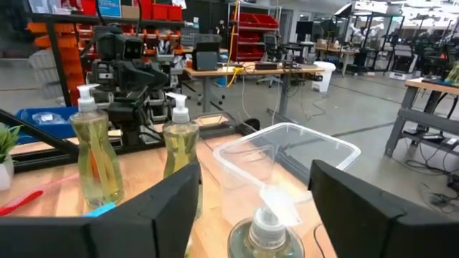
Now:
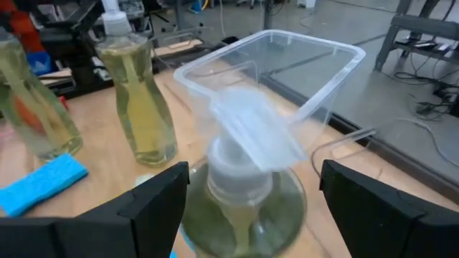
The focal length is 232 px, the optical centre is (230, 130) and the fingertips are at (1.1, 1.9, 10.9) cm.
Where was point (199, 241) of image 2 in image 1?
out of view
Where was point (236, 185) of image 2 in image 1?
[266, 236]
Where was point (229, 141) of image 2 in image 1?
[266, 211]
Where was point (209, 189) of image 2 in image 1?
[250, 236]
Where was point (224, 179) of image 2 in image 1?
[260, 231]
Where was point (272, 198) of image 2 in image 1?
[284, 247]
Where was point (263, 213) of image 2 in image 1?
[278, 256]
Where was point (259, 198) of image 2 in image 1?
[277, 245]
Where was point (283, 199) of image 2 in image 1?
[289, 248]
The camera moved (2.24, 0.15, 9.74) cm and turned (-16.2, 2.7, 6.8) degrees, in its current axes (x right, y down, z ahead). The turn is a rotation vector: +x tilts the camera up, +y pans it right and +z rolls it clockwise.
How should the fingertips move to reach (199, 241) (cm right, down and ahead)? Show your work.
Same point in image 1: out of view, so can't triangulate
Estimated depth ≈ 10.3 cm
Right of the camera = (x - centre x) · depth / focal length = (199 - 230) · 10.3 / 232 = -1.4 cm
Down from the camera = (y - centre y) · depth / focal length = (241 - 130) · 10.3 / 232 = 4.9 cm
Offset = (right, down, depth) - fingertips = (-1.4, 4.9, 10.3) - (1.1, 1.9, 10.9) = (-2.5, 3.0, -0.6) cm
If I closed now, would that point be between the fingertips? no
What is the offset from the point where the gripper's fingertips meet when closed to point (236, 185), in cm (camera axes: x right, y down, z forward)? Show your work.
Same point in image 1: (266, 236)
Lens distortion: small
Without the rotation = (266, 236) rotated by (16.2, -2.7, -6.8) degrees = (260, 160)
Disparity in y = 160 - 185 = -25 px
Pixels from centre = 160 - 130 = 30 px
Depth = (focal length · move down - pixels from centre · move ahead) / disparity = (232 · 0.15 - 30 · 9.74) / (-25) = (34.8 - 292.2) / (-25) = -257.4 / (-25) = 10.3 cm
Right of the camera = (x - centre x) · depth / focal length = (236 - 230) · 10.3 / 232 = 0.3 cm
Down from the camera = (y - centre y) · depth / focal length = (185 - 130) · 10.3 / 232 = 2.4 cm
Offset = (right, down, depth) - fingertips = (0.3, 2.4, 10.3) - (1.1, 1.9, 10.9) = (-0.8, 0.5, -0.6) cm
If I closed now, would that point be between the fingertips? yes
